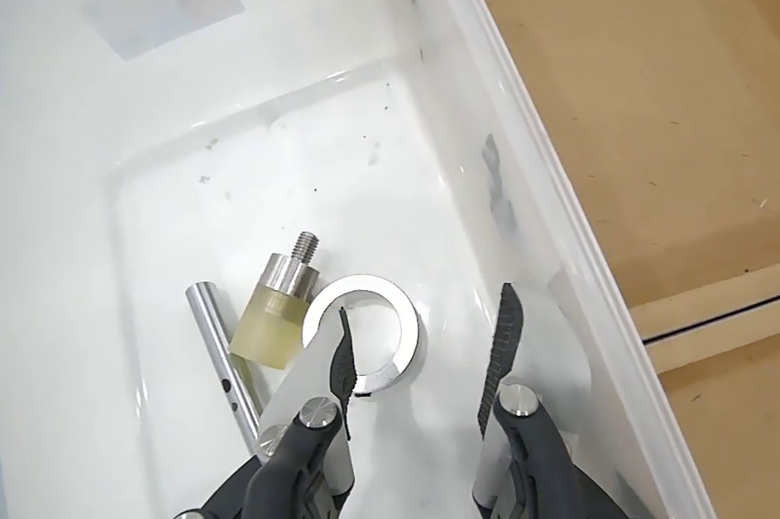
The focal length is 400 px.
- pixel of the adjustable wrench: Not in frame.
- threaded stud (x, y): (x=275, y=304)
